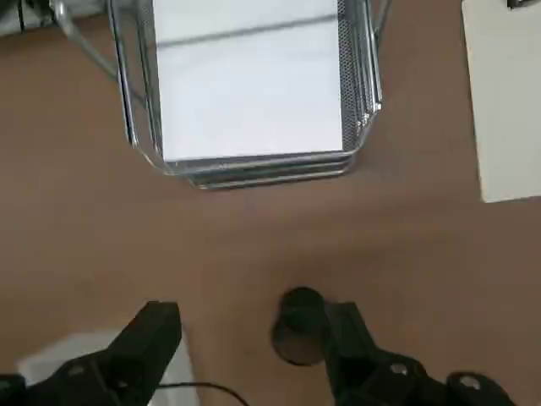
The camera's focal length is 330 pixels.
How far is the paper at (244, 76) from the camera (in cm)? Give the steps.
Physical span ~ 21.1 cm
Opposite edges: (159, 80), (339, 73)
Span in pixels = sqrt((339 - 159)**2 + (80 - 73)**2) = 180 px
Distance from the camera = focal length * physical span / span in pixels = 330 * 21.1 / 180 = 38.7 cm
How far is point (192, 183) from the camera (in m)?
0.506
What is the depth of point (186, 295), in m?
0.579
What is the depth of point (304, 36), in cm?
36.7
